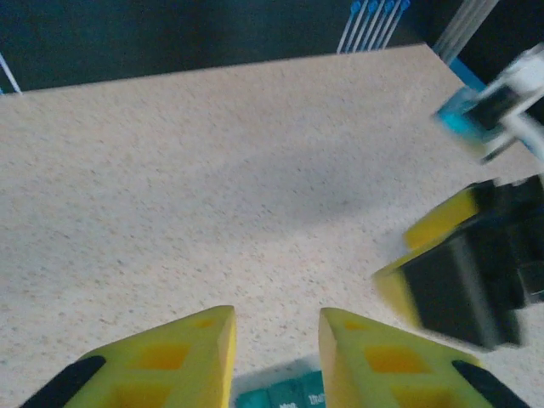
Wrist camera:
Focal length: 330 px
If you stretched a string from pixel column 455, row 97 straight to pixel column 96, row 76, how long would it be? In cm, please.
around 44.5 cm

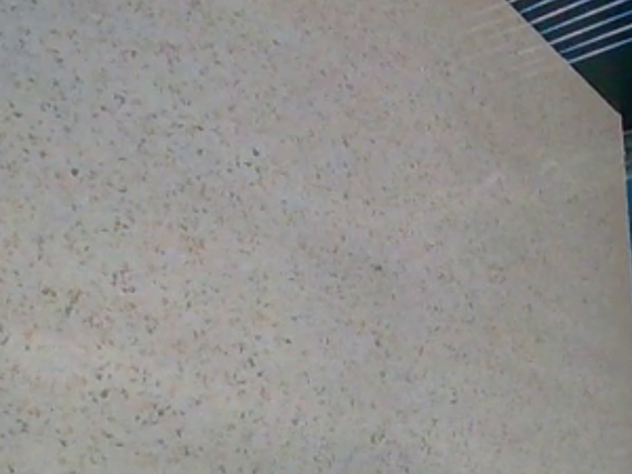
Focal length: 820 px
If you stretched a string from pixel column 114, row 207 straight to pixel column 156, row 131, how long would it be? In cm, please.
around 4.5 cm

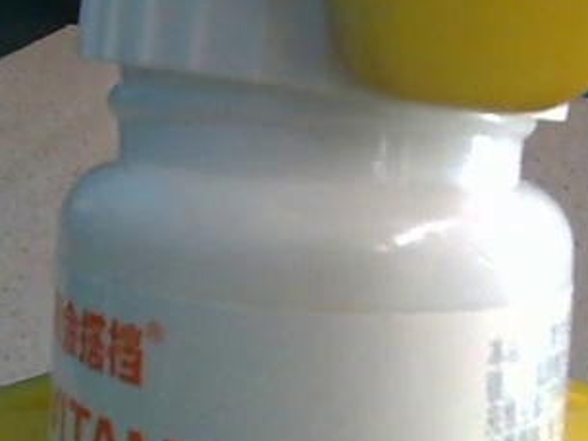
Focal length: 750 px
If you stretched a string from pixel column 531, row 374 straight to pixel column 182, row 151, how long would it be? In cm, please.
around 3.0 cm

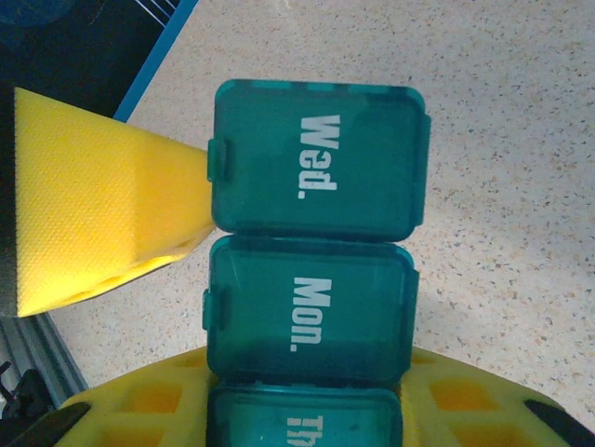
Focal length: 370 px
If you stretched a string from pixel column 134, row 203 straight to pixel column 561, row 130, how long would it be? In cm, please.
around 27.3 cm

